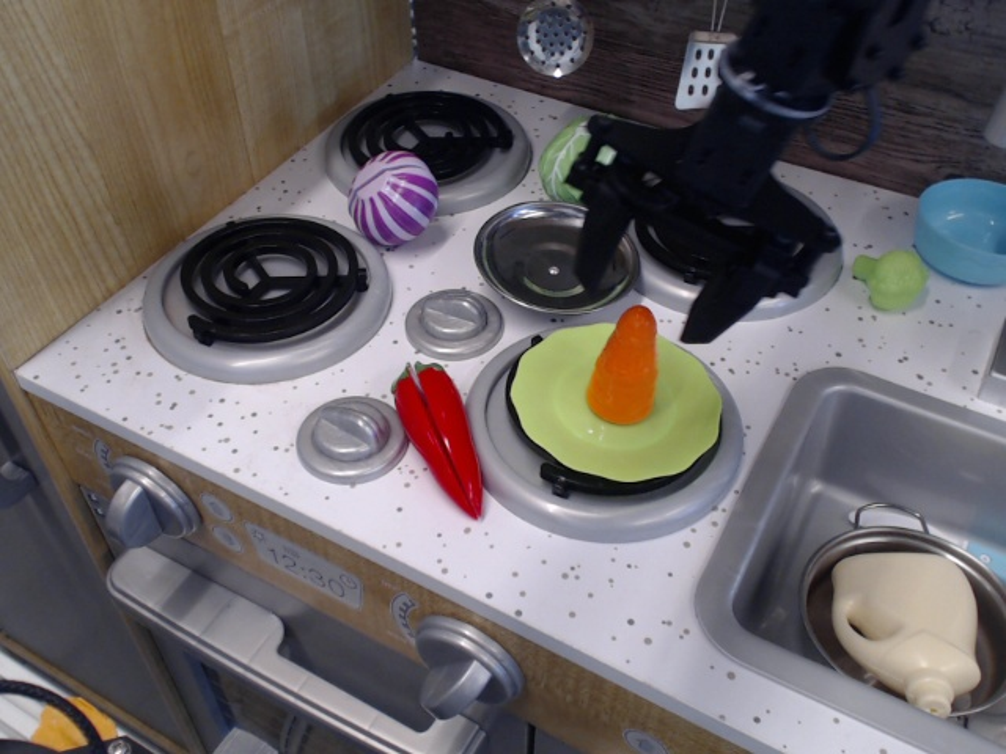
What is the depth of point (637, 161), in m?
0.35
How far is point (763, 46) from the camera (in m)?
0.31
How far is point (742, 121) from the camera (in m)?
0.32
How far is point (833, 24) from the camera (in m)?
0.28
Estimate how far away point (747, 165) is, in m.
0.33
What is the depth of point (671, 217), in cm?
36.3
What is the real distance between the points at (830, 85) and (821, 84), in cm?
0.7
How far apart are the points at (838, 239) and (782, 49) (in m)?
0.08
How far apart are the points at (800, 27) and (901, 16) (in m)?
0.03
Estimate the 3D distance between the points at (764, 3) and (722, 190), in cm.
6.5
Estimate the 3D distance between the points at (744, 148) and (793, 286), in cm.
6.4
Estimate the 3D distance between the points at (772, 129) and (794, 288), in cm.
7.0
